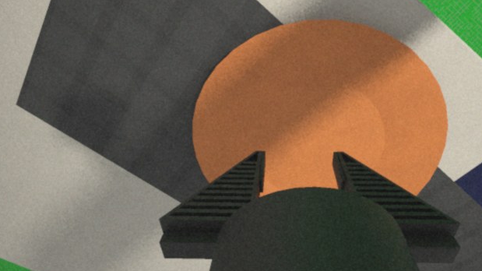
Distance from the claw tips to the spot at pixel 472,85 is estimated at 0.208 m.
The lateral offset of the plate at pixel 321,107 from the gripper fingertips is 0.030 m right.
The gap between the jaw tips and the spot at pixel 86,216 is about 0.388 m.
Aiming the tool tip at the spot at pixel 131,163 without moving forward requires 0.190 m left and 0.112 m down.
